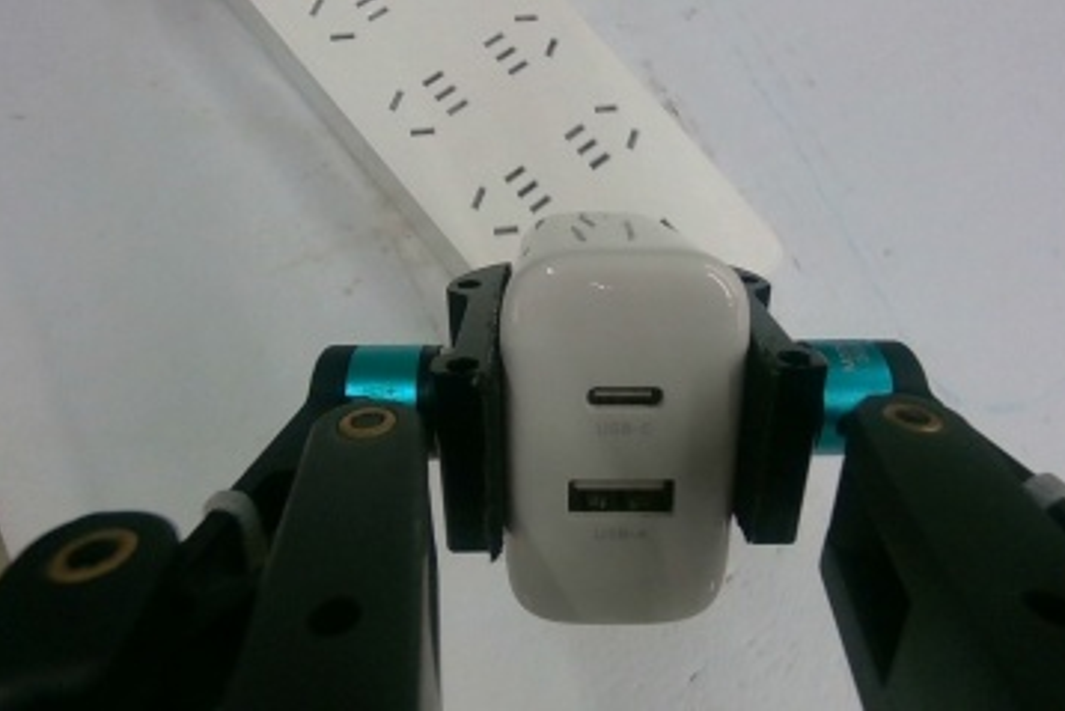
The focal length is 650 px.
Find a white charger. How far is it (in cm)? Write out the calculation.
Position in the image: (623, 331)
Endpoints: (510, 417), (736, 417)
Size in the image = 736 - 510 = 226 px
Physical size ≈ 3.3 cm
Depth = focal length * physical size / size in the image = 650 * 3.3 / 226 = 9.5 cm
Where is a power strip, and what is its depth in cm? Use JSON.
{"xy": [474, 93], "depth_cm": 21.0}
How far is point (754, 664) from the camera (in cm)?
21.2
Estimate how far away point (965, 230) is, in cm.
25.8
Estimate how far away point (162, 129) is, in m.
0.22
